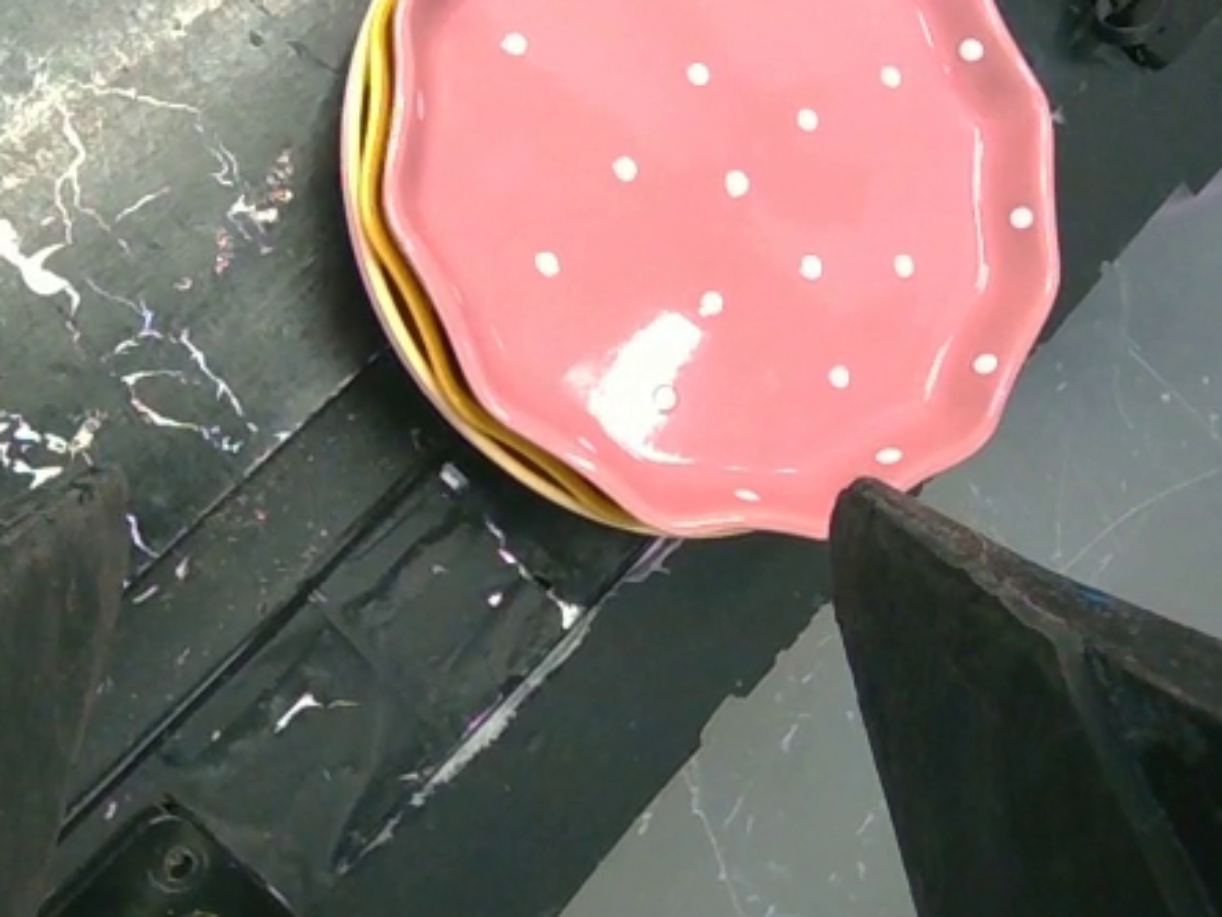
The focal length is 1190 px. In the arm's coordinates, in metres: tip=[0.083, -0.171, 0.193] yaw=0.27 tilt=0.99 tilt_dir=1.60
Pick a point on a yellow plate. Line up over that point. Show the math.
Yellow plate: pixel (405, 308)
Spot straight below the gripper: (256, 471)
Offset right in the picture ≈ 0.029 m
Offset up in the picture ≈ 0.041 m
Picture right, in the arm's axes = (cos(yaw), sin(yaw)) = (cos(0.27), sin(0.27)) = (0.964, 0.267)
Picture up, in the arm's axes = (-sin(yaw), cos(yaw)) = (-0.267, 0.964)
Move = offset right * picture right + offset up * picture up = 0.029 * (0.964, 0.267) + 0.041 * (-0.267, 0.964) = (0.017, 0.047) m
Target = tip + move = (0.083, -0.171) + (0.017, 0.047) = (0.100, -0.124) m
Length of the move = sqrt(0.017^2 + 0.047^2) = 0.050 m
Lined up already (within 0.02 m)? 0.050 >= 0.02, so no
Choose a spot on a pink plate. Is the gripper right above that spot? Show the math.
Pink plate: pixel (720, 168)
Spot straight below the gripper: (256, 471)
Offset right in the picture ≈ 0.116 m
Offset up in the picture ≈ 0.081 m
Picture right, in the arm's axes = (cos(yaw), sin(yaw)) = (cos(0.27), sin(0.27)) = (0.964, 0.267)
Picture up, in the arm's axes = (-sin(yaw), cos(yaw)) = (-0.267, 0.964)
Move = offset right * picture right + offset up * picture up = 0.116 * (0.964, 0.267) + 0.081 * (-0.267, 0.964) = (0.090, 0.109) m
Target = tip + move = (0.083, -0.171) + (0.090, 0.109) = (0.173, -0.062) m
Length of the move = sqrt(0.090^2 + 0.109^2) = 0.141 m
Lined up (within 0.02 m)? 0.141 >= 0.02, so no
